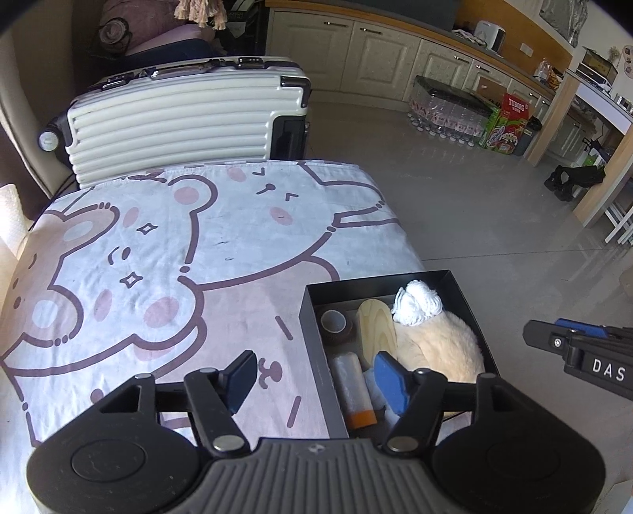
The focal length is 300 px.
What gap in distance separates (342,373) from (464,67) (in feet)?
5.554

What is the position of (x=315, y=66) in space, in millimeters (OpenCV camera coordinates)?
(1, -1003, 1061)

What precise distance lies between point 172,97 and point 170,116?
1.54 inches

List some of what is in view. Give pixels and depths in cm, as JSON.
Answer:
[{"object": "shallow black rectangular box", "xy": [313, 336], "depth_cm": 30.3}, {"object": "cream plush toy", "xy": [443, 352], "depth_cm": 29.2}]

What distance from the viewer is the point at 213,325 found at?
0.341 m

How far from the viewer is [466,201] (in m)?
0.923

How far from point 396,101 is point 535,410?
160.9cm

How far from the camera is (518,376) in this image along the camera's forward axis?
1.831 feet

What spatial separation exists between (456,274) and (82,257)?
2.676 ft

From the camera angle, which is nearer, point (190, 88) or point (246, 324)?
point (246, 324)

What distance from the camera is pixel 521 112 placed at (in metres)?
1.103

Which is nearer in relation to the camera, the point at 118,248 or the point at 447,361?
the point at 447,361

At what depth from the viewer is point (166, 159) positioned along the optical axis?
48.0cm

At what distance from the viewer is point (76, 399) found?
25.2cm

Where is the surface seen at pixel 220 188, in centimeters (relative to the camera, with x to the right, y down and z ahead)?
(-16.7, -17.6, 48.4)

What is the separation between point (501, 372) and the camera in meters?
0.561

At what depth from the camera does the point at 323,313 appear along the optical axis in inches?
13.63

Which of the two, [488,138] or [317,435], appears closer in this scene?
[317,435]
